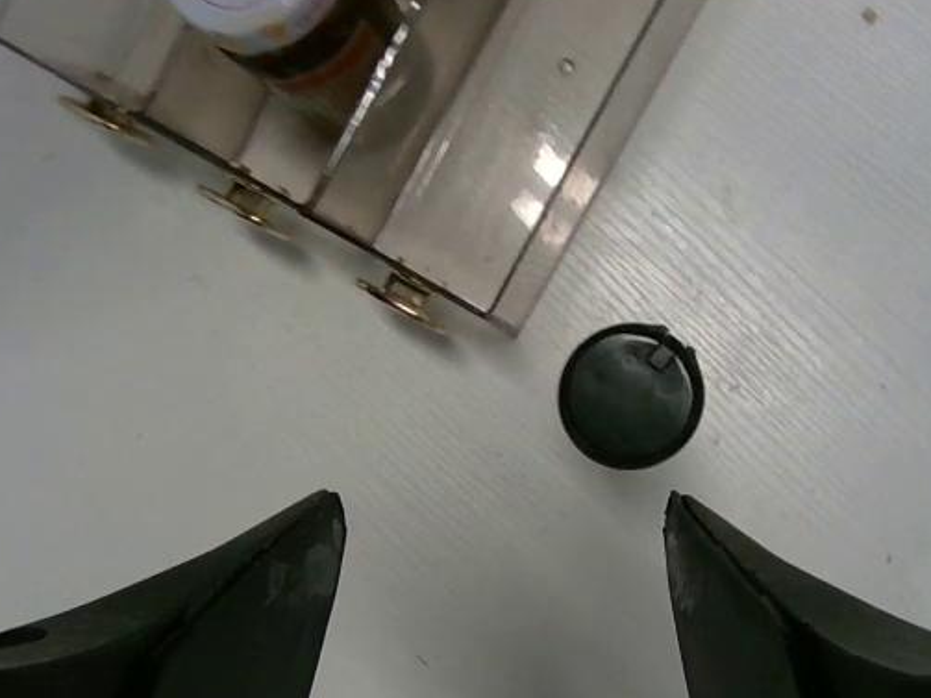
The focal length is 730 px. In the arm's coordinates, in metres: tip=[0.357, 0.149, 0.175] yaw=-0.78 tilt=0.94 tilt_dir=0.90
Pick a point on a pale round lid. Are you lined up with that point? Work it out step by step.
Pale round lid: at (256, 12)
Going straight down, the gripper lands at: (578, 483)
Offset right in the image ≈ -0.092 m
Offset up in the image ≈ 0.151 m
Image right, in the arm's axes = (cos(yaw), sin(yaw)) = (cos(-0.78), sin(-0.78)) = (0.711, -0.703)
Image up, in the arm's axes = (-sin(yaw), cos(yaw)) = (0.703, 0.711)
Move = offset right · image right + offset up · image up = -0.092 · (0.711, -0.703) + 0.151 · (0.703, 0.711) = (0.041, 0.172) m
Goal = tip + move = (0.357, 0.149) + (0.041, 0.172) = (0.398, 0.321) m
Length of the move = √(0.041² + 0.172²) = 0.177 m
Lined up (within 0.02 m)? 0.177 ≥ 0.02, so no
